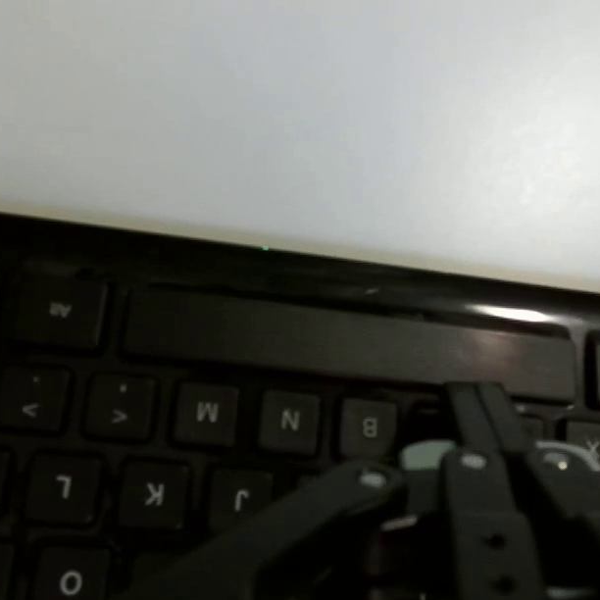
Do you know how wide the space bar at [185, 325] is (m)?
0.016m.
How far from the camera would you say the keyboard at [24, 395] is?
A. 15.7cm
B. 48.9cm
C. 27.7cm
A
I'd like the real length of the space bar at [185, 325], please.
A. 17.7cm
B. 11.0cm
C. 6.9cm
B
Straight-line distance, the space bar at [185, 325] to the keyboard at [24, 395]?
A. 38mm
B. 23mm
A
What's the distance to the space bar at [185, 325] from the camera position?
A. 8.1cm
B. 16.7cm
B
